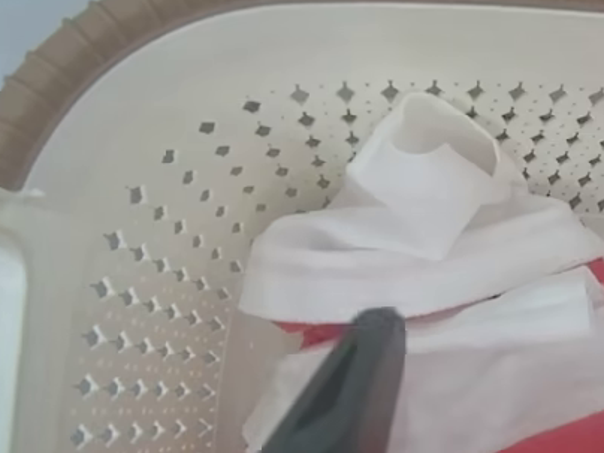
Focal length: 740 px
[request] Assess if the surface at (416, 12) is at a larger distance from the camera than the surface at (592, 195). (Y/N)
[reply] N
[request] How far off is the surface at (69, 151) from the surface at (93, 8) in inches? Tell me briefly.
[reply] I get 1.4 inches.
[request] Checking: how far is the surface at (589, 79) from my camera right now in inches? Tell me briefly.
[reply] The depth is 7.2 inches.
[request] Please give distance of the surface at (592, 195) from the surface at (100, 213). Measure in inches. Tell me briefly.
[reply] Around 5.9 inches, point to point.
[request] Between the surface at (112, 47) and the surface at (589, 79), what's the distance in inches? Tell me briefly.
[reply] Around 4.4 inches.
